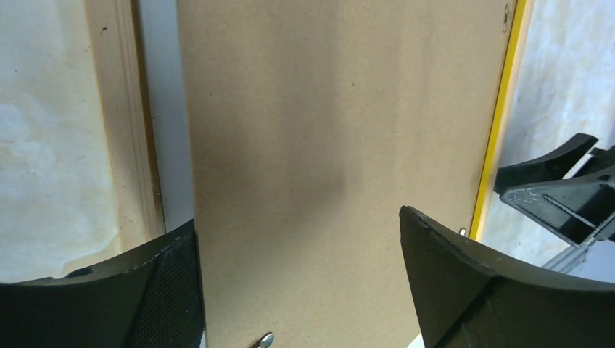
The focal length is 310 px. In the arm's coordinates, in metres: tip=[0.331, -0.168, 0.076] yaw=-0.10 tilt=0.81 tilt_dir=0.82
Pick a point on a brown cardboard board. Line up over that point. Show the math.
Brown cardboard board: at (342, 88)
Where the gripper would land: (300, 207)
Error right in the image ≈ 0.026 m
Error up in the image ≈ 0.059 m
Image right, in the arm's axes = (cos(yaw), sin(yaw)) = (cos(-0.10), sin(-0.10)) = (0.995, -0.100)
Image up, in the arm's axes = (-sin(yaw), cos(yaw)) = (0.100, 0.995)
Move = error right × image right + error up × image up = 0.026 × (0.995, -0.100) + 0.059 × (0.100, 0.995) = (0.032, 0.056) m
Goal = tip + move = (0.331, -0.168) + (0.032, 0.056) = (0.363, -0.112) m
Length of the move = √(0.032² + 0.056²) = 0.064 m
Already lined up (within 0.02 m)? 0.064 ≥ 0.02, so no
